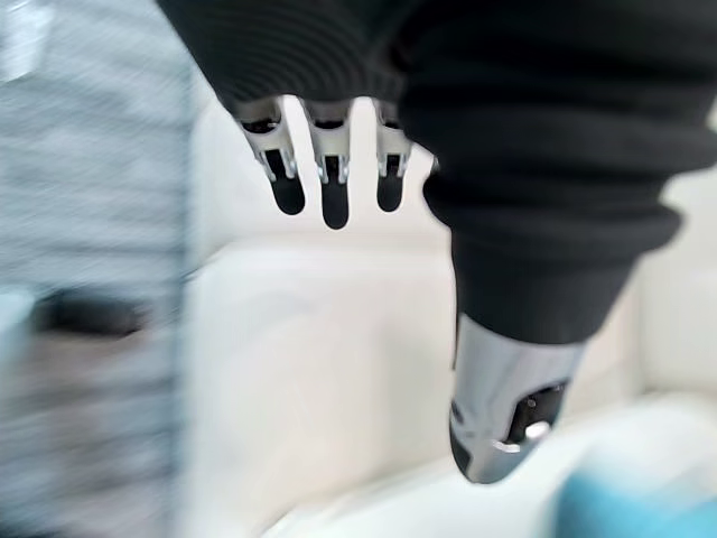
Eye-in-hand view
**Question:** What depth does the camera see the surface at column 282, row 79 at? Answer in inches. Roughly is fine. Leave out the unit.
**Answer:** 3

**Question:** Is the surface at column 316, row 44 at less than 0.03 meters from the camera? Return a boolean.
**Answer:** False

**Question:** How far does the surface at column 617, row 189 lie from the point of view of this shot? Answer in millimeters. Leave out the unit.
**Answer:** 47

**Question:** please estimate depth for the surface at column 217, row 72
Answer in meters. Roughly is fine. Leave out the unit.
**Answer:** 0.07

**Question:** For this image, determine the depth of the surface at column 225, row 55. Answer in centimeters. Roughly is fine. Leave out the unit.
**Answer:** 6

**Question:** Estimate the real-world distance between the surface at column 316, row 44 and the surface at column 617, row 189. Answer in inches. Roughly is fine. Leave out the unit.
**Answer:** 2

